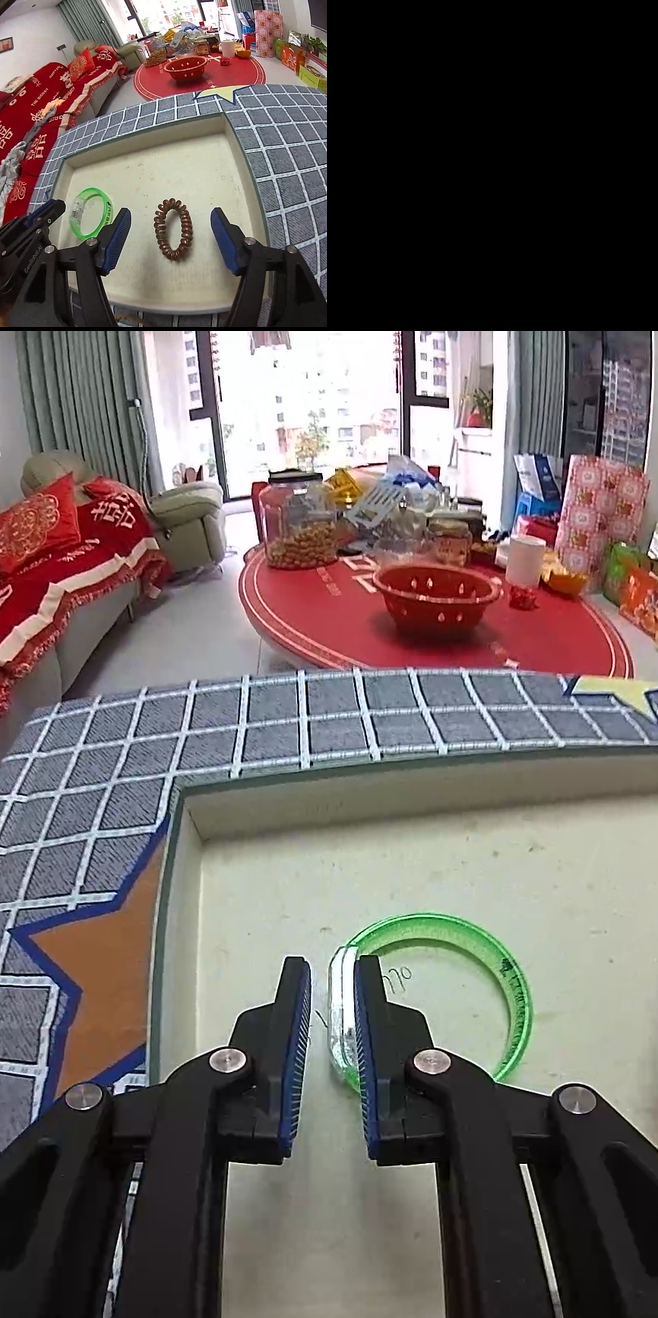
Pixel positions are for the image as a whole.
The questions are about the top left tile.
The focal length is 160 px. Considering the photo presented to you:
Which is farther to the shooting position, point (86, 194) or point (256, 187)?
point (86, 194)

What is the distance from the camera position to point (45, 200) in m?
0.260

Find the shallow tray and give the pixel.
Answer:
[149, 176]

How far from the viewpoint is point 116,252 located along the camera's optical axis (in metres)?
0.081

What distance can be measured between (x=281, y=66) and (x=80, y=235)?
2.280 metres

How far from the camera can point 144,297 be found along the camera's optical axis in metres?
0.114

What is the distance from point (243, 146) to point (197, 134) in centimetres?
6.6

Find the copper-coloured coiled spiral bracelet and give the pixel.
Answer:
[173,229]

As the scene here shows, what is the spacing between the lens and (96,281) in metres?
0.048

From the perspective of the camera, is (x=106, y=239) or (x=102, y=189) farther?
(x=102, y=189)

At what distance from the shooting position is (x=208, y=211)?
0.150m

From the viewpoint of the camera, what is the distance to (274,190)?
0.136m

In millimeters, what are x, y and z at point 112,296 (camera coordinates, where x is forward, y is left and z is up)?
(121, 62, -150)

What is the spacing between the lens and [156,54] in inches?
30.02

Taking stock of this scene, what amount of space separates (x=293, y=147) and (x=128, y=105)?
154.2cm

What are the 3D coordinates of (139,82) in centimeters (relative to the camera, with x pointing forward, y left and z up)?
(71.3, 12.5, 41.7)

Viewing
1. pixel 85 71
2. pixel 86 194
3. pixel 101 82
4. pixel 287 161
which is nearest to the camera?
pixel 287 161

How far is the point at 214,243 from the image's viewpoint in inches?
5.07

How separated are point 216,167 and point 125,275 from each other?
164 millimetres
